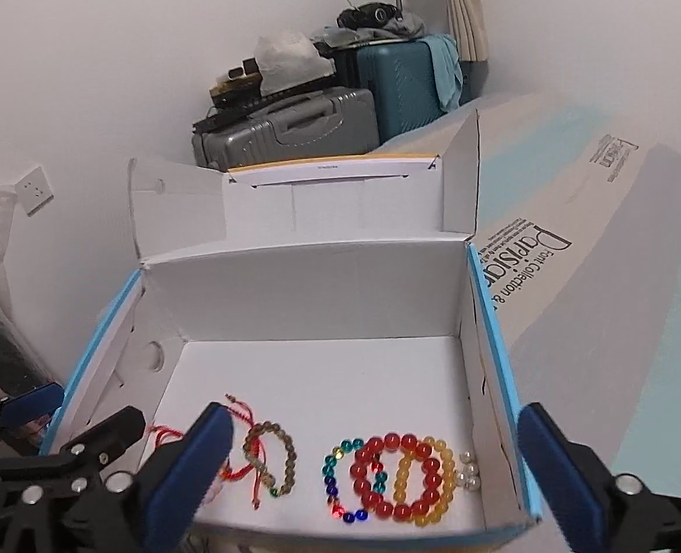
Query: Is an open white cardboard box in the frame? Yes or no?
Result: yes
